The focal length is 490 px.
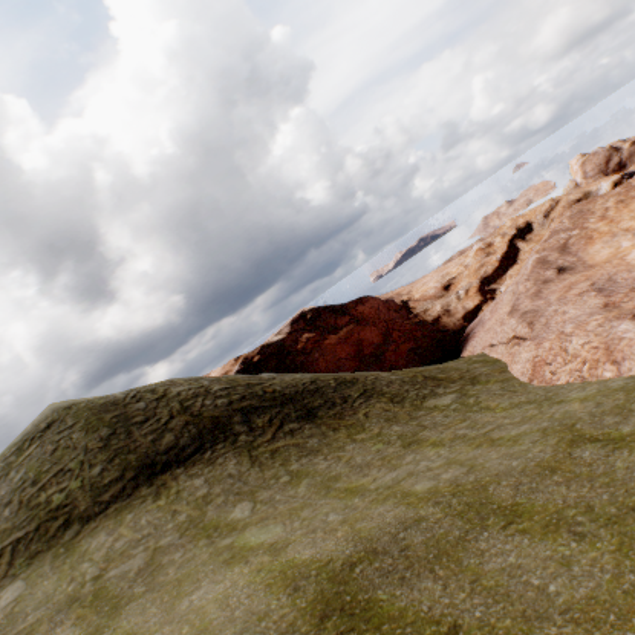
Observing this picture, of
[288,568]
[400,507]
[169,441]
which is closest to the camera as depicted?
[288,568]

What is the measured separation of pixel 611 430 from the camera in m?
9.90

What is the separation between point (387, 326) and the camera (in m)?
39.6

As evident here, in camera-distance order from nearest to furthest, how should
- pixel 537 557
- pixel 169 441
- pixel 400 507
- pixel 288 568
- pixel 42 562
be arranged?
pixel 537 557 → pixel 288 568 → pixel 400 507 → pixel 42 562 → pixel 169 441

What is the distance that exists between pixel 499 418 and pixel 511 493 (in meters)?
6.39

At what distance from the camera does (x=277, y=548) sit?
1061 cm

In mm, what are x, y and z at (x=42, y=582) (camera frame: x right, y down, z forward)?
(-7861, 7689, 14845)

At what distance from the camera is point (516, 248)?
50.9 meters

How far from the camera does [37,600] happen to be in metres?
14.0

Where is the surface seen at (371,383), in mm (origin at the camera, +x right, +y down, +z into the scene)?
(2630, 3133, 22817)

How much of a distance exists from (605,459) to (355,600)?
5.39m

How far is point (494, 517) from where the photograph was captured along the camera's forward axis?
8.18 m

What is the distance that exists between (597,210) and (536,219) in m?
20.0

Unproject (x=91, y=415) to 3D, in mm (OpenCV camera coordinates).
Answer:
(-9708, 4312, 22251)

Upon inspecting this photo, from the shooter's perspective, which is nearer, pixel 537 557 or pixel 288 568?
pixel 537 557

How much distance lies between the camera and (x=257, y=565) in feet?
32.8

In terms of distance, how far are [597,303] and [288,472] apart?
13.9 m

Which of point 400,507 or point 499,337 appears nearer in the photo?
point 400,507

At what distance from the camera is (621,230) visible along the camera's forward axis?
97.8ft

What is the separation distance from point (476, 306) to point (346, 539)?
125ft

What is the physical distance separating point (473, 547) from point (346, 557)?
7.13 ft

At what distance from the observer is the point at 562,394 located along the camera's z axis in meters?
14.8

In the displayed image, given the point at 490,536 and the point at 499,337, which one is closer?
the point at 490,536
